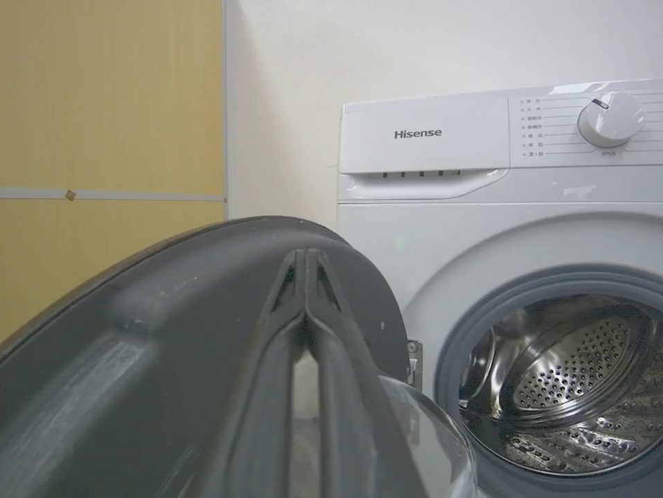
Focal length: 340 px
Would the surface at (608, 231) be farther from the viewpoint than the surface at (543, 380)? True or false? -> false
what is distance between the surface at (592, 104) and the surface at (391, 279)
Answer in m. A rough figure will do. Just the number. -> 0.28
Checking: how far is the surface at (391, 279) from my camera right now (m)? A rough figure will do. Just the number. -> 0.43
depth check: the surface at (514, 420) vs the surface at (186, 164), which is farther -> surface at (186, 164)
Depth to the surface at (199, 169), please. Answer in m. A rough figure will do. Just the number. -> 0.89
